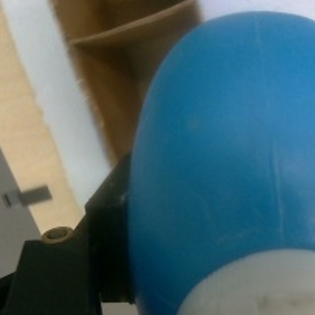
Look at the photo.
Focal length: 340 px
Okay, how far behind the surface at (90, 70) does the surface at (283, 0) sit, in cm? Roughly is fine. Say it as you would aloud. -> eight centimetres
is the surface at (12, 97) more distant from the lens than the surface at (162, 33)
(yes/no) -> yes
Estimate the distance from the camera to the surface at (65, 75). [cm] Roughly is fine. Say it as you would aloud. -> forty-four centimetres
